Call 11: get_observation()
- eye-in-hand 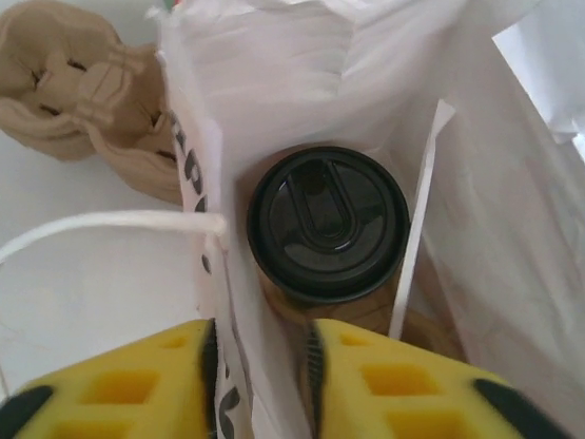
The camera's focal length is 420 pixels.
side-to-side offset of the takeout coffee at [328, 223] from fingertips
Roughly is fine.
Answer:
36 millimetres right
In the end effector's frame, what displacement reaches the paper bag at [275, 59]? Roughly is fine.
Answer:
5 millimetres right, 49 millimetres up and 76 millimetres forward
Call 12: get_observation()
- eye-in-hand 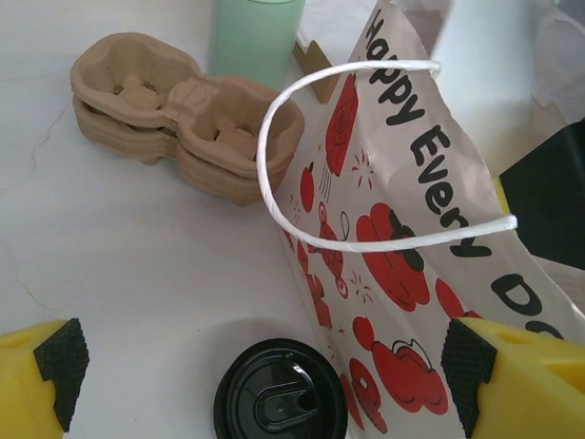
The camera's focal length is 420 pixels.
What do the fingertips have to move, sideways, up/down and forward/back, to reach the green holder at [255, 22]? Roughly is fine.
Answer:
5 millimetres left, 38 millimetres up and 392 millimetres forward
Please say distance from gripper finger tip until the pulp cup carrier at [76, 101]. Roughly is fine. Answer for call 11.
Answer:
262 millimetres
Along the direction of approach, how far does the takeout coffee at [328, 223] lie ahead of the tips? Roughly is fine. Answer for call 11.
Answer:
119 millimetres
